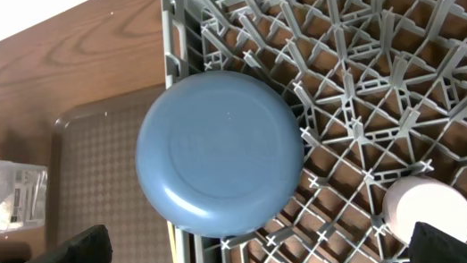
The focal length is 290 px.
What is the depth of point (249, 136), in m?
0.312
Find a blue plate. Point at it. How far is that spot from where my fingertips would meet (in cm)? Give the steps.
Where the fingertips would meet: pixel (261, 249), depth ≈ 9.5 cm
Blue plate: pixel (220, 145), depth ≈ 30.6 cm
Ahead = object depth - fingertip depth = 30.6 - 9.5 = 21.1 cm
Right of the fingertips ≈ -4.3 cm
Down from the fingertips ≈ -3.2 cm
Distance = √(ahead² + right² + down²) = √(21.1² + (-4.3)² + (-3.2)²) = 21.8 cm
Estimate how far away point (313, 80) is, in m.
0.396
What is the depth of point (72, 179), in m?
0.528
